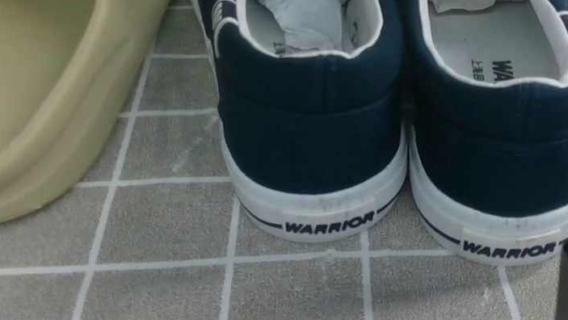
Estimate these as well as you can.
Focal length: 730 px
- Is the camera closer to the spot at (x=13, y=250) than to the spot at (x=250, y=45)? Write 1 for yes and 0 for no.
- 0
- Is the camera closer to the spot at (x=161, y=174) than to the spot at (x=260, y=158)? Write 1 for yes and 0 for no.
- 0
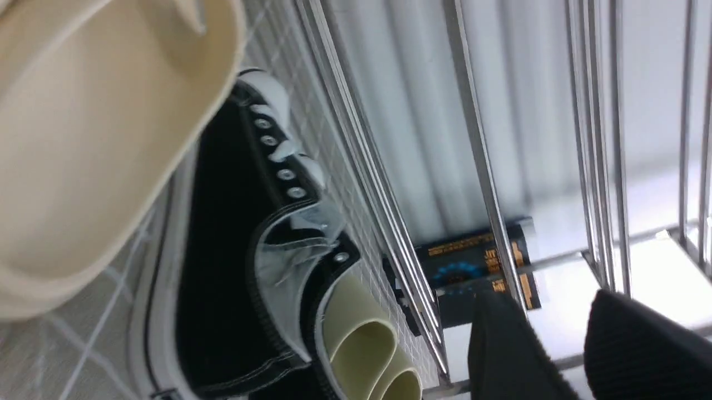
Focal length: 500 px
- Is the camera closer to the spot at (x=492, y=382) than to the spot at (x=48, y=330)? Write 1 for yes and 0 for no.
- 1
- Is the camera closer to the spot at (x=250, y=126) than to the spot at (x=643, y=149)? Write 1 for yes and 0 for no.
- 1
